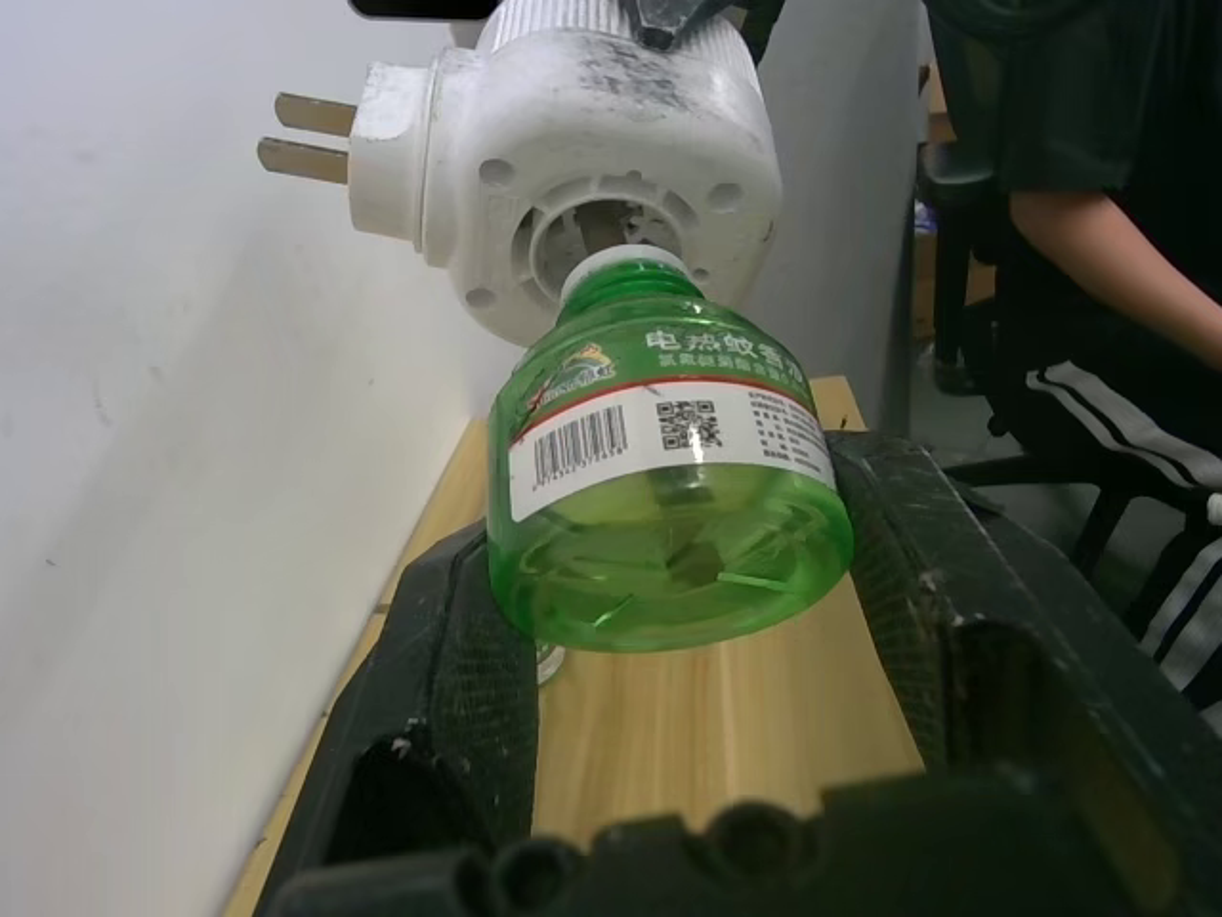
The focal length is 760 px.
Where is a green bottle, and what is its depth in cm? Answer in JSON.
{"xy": [690, 491], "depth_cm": 7.4}
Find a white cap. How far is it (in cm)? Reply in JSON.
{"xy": [621, 253], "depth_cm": 10.2}
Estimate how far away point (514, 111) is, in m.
0.10
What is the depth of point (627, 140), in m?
0.11
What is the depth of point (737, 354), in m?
0.09
